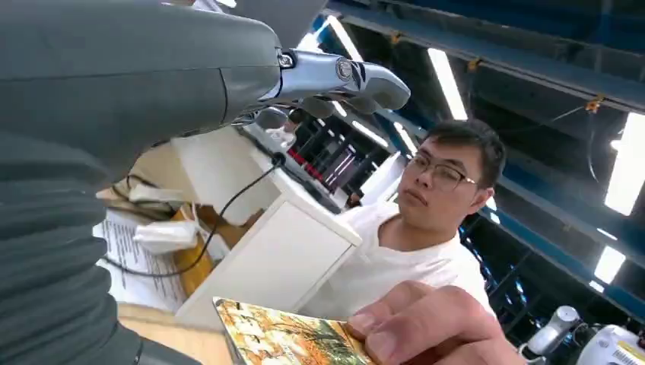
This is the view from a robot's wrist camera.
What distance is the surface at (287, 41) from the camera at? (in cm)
49.2 cm.
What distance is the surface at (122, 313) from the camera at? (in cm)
39.8 cm.
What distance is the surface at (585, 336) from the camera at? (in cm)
137.4 cm.
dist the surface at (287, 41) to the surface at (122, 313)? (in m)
0.433 m.
